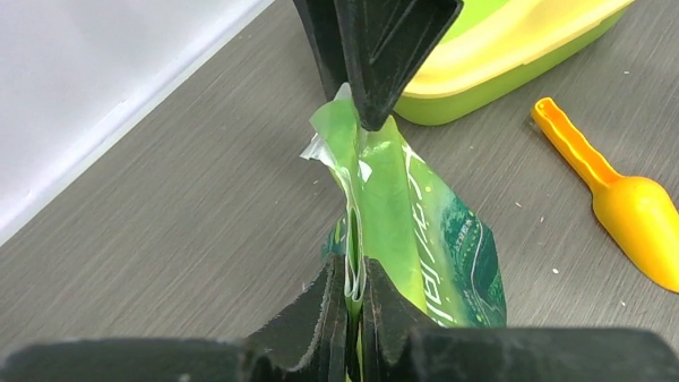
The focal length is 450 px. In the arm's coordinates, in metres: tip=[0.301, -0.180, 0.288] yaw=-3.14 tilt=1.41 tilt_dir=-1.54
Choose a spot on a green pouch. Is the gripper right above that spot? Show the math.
Green pouch: at (405, 221)
Spot straight below the gripper: (353, 266)
Error right in the picture ≈ 0.017 m
Error up in the picture ≈ 0.045 m
Picture right, in the arm's axes = (cos(yaw), sin(yaw)) = (cos(-3.14), sin(-3.14)) = (-1.000, -0.002)
Picture up, in the arm's axes = (-sin(yaw), cos(yaw)) = (0.002, -1.000)
Move = error right · picture right + error up · picture up = 0.017 · (-1.000, -0.002) + 0.045 · (0.002, -1.000) = (-0.017, -0.045) m
New position = tip + move = (0.301, -0.180) + (-0.017, -0.045) = (0.284, -0.225) m
Distance to move = √((-0.017)² + (-0.045)²) = 0.048 m
Lined up (within 0.02 m)? 0.048 ≥ 0.02, so no
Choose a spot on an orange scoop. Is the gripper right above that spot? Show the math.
Orange scoop: at (635, 209)
Spot straight below the gripper: (353, 266)
Error right in the picture ≈ 0.217 m
Error up in the picture ≈ 0.141 m
Picture right, in the arm's axes = (cos(yaw), sin(yaw)) = (cos(-3.14), sin(-3.14)) = (-1.000, -0.002)
Picture up, in the arm's axes = (-sin(yaw), cos(yaw)) = (0.002, -1.000)
Move = error right · picture right + error up · picture up = 0.217 · (-1.000, -0.002) + 0.141 · (0.002, -1.000) = (-0.217, -0.141) m
New position = tip + move = (0.301, -0.180) + (-0.217, -0.141) = (0.084, -0.321) m
Distance to move = √((-0.217)² + (-0.141)²) = 0.259 m
Lined up (within 0.02 m)? 0.259 ≥ 0.02, so no
